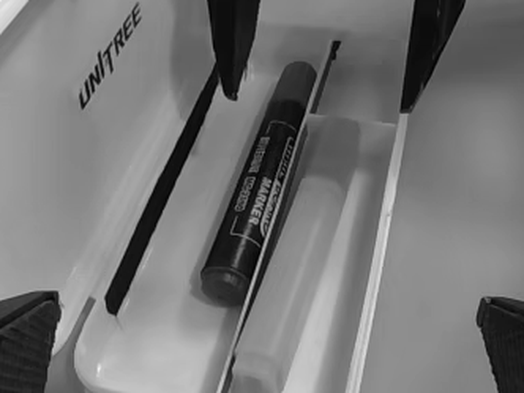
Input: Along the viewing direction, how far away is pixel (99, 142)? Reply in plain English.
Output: Approximately 20.6 cm.
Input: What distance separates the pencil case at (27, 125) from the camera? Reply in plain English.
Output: It's roughly 16.3 cm from the lens.
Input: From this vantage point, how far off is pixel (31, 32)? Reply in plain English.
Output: Its depth is about 15.8 cm.
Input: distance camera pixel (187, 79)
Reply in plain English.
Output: It's 26.8 cm away.
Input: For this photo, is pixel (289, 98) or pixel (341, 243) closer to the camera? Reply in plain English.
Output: The nearer one is pixel (341, 243).
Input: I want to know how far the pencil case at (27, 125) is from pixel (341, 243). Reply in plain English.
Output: Roughly 11.1 cm.
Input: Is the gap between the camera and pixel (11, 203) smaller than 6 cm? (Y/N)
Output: N
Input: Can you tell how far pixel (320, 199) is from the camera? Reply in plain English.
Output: Roughly 22.2 cm from the viewpoint.
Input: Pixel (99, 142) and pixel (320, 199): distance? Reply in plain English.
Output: ~7.9 cm
